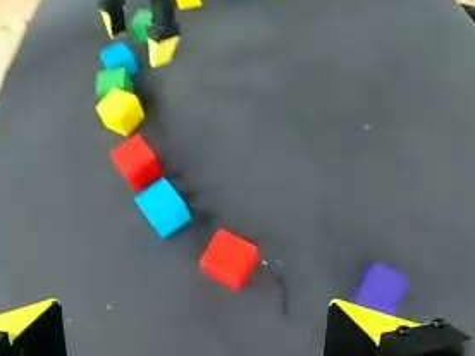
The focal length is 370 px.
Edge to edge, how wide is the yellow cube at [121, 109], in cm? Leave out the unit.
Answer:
4.2
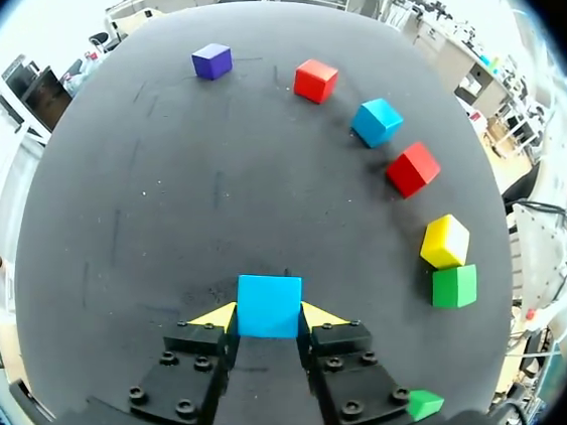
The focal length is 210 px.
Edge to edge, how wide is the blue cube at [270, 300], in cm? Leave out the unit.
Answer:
3.0
